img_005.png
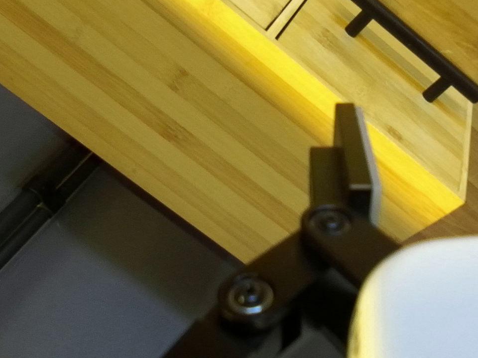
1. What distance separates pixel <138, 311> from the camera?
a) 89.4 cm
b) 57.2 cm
b)
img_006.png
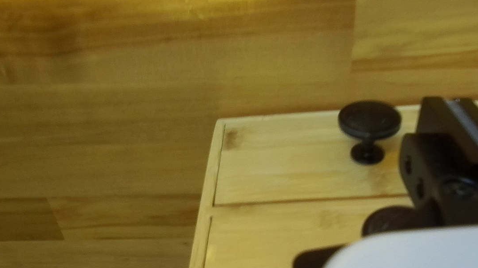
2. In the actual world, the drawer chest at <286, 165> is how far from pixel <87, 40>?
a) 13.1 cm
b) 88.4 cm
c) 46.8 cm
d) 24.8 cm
a)
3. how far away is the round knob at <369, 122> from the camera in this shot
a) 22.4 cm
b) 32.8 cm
a)
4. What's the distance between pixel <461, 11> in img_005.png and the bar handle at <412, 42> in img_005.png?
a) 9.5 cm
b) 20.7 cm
a)
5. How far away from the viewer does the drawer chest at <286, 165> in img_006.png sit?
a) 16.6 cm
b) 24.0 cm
b)
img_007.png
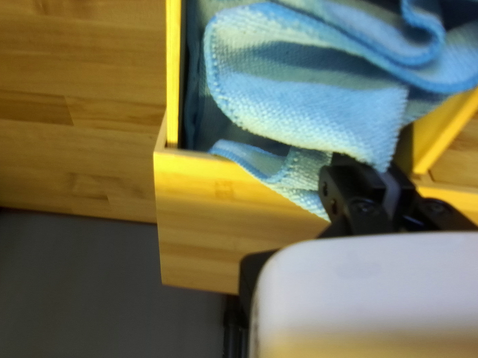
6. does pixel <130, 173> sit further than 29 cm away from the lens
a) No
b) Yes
b)
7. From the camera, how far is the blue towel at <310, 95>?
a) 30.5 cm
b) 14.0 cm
b)
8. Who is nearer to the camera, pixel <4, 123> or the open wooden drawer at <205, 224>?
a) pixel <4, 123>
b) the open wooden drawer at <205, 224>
b)
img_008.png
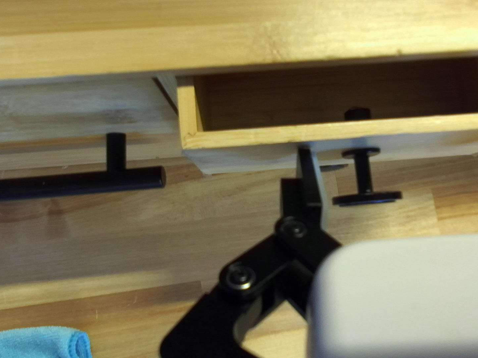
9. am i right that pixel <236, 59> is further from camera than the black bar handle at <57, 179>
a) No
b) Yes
a)
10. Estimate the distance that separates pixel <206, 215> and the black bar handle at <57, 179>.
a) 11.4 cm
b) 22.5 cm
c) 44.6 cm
a)
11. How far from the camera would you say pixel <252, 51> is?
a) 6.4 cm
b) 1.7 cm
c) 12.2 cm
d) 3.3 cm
c)
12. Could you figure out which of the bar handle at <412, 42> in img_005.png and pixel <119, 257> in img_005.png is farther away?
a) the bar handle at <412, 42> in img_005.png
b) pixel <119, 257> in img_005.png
b)
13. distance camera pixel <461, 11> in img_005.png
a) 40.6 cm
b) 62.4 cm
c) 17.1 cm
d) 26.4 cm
a)
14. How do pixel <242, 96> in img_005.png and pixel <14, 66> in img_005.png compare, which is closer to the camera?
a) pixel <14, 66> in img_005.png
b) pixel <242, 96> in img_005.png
b)
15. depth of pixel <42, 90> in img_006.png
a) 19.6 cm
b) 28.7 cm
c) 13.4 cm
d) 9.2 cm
b)
